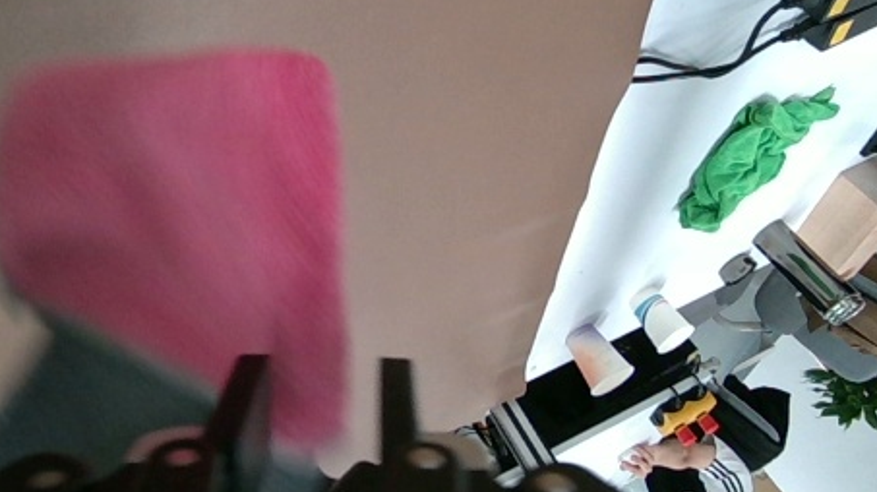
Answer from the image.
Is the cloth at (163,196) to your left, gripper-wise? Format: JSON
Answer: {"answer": true}
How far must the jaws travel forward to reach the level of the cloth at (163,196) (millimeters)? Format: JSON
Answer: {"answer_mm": 59}
